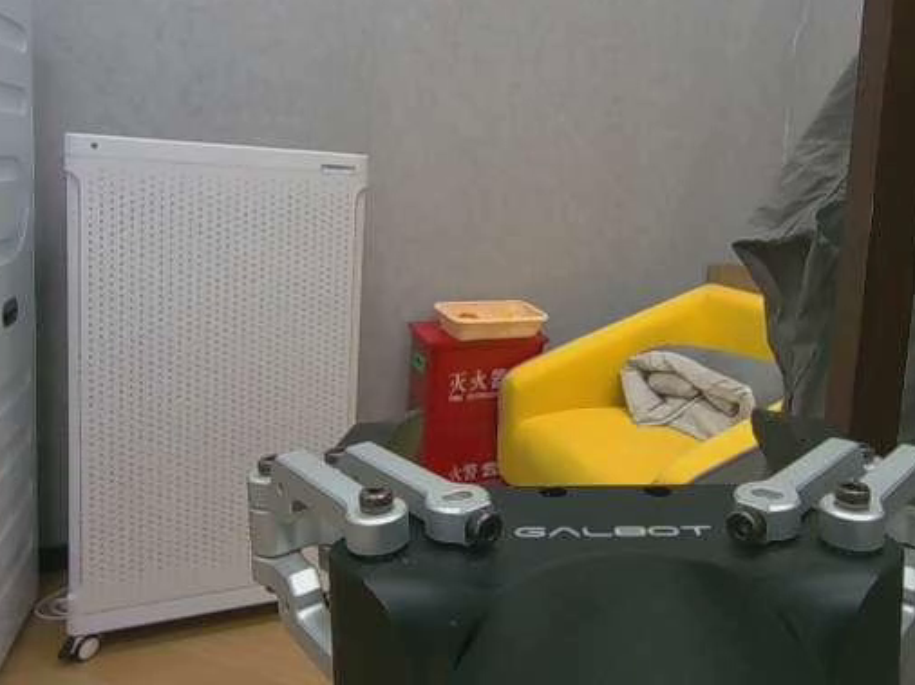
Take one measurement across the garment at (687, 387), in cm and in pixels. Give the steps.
Actual span ~ 14.7 cm
Edges: (678, 430), (694, 361)
Apparent span = sqrt((694 - 678)**2 + (430 - 361)**2) = 71 px
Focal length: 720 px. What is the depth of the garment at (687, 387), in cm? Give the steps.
Depth = focal length * actual span / apparent span = 720 * 14.7 / 71 = 149.1 cm
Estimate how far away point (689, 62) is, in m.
2.067
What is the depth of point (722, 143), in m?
2.154
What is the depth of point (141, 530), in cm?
123.1
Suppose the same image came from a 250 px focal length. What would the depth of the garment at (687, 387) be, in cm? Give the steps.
Depth = focal length * actual span / apparent span = 250 * 14.7 / 71 = 51.8 cm
